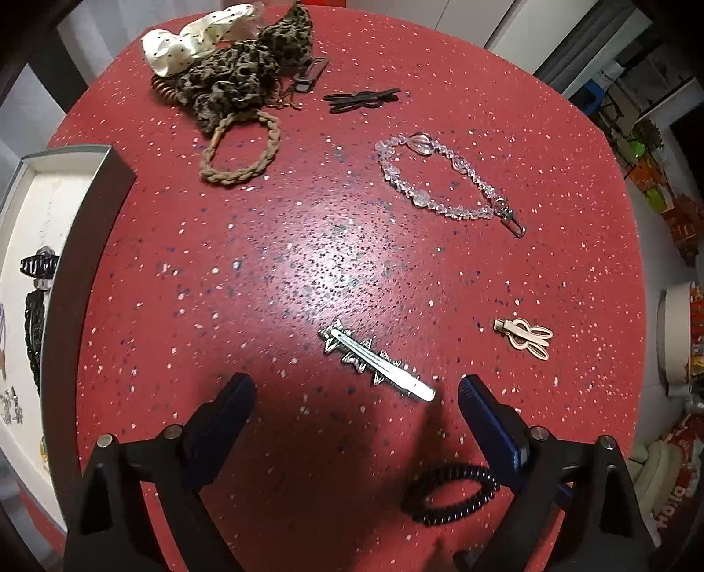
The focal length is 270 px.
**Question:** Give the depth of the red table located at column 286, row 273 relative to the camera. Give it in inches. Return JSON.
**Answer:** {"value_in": 5.2}

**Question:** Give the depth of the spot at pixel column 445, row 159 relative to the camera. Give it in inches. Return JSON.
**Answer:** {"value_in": 6.2}

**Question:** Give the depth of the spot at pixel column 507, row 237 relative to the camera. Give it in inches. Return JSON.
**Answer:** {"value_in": 6.1}

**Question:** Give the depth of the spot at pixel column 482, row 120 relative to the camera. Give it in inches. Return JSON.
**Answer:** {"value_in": 6.8}

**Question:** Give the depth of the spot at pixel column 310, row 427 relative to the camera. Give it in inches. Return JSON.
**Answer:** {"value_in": 4.8}

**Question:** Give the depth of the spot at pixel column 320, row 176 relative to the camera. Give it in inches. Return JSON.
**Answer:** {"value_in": 5.6}

